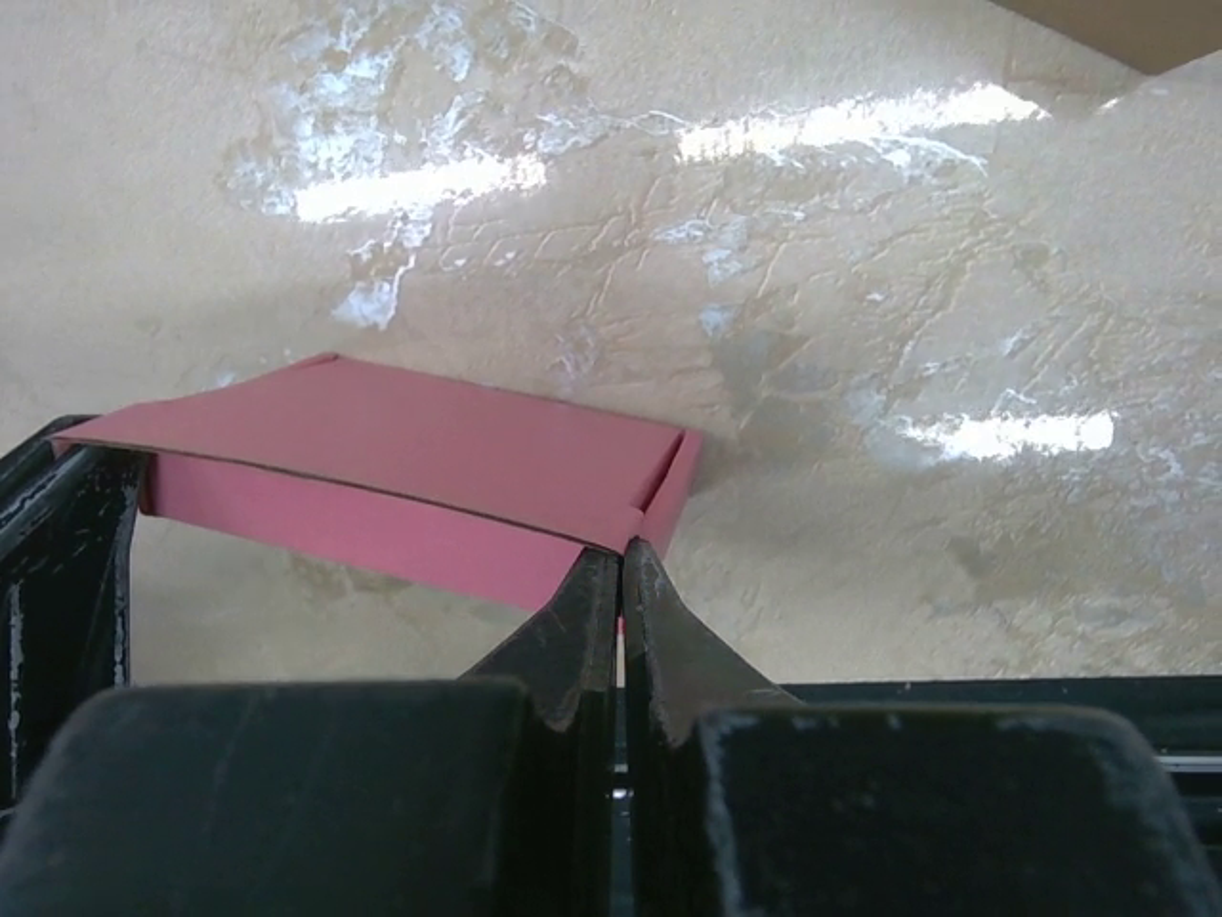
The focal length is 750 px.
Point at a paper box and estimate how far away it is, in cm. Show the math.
Pixel: (468, 488)
Edges: (113, 414), (672, 532)
Apparent span = √((672 - 113)² + (532 - 414)²) = 571 px
Actual span ≈ 13.3 cm
Depth = focal length · actual span / apparent span = 750 · 13.3 / 571 = 17.5 cm
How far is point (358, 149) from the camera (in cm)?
23.2
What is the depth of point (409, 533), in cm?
16.9
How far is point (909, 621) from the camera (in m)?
0.240
